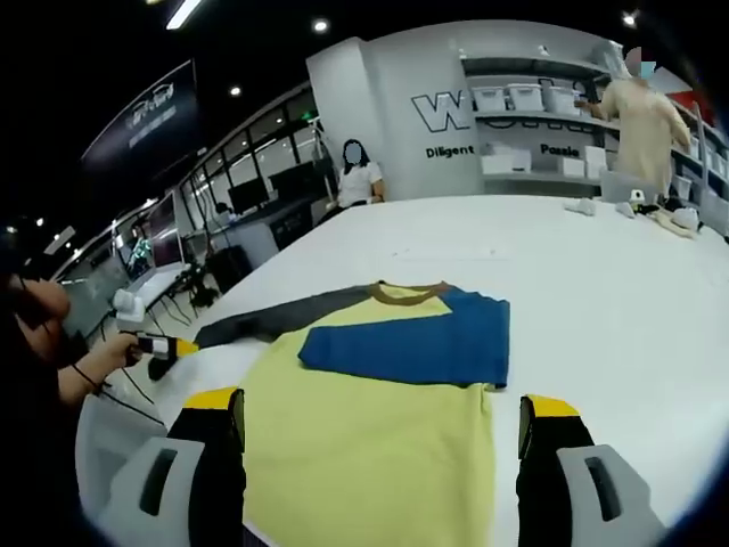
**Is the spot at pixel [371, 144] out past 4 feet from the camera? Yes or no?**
yes

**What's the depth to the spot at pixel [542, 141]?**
~5.7 feet

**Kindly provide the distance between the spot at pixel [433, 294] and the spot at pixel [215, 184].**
~18.9 feet

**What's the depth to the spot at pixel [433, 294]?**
~1.3 feet

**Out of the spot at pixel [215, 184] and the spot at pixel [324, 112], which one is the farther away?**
the spot at pixel [215, 184]

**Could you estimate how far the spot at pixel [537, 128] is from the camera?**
~5.5 feet

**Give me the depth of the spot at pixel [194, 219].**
~15.7 feet

